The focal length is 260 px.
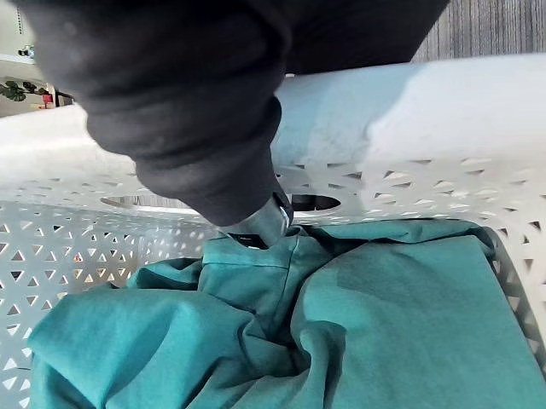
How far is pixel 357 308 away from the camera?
10.7 cm

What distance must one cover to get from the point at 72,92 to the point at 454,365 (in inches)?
5.28

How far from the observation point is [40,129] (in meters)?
0.08

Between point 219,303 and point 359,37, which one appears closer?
point 359,37

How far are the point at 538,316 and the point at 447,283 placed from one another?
0.04m

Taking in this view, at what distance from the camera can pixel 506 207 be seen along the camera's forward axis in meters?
0.10

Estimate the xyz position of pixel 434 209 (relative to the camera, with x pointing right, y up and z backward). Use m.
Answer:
(0.071, 0.002, -0.109)

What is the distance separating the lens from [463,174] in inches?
2.80

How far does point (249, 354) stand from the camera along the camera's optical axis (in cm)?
11.3

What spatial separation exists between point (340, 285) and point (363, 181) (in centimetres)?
5.5

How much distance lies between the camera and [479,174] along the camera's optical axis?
0.07m

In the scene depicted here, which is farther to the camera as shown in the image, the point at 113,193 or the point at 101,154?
the point at 113,193

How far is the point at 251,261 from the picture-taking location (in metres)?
0.14

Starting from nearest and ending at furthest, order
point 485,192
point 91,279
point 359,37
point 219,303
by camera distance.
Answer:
point 359,37
point 485,192
point 219,303
point 91,279

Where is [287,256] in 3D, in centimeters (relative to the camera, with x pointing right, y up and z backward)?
(1.2, -2.4, -14.4)

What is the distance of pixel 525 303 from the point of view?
0.349ft

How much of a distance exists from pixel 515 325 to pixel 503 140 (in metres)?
0.09

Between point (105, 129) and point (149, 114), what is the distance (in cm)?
1.0

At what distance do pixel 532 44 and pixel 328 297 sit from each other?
1.978 feet

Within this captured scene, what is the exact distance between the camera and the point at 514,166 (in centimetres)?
6.5

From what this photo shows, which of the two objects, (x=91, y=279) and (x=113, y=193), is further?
(x=91, y=279)

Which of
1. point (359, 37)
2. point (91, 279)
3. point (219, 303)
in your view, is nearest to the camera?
point (359, 37)

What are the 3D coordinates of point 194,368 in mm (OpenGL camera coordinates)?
(-29, -63, -104)
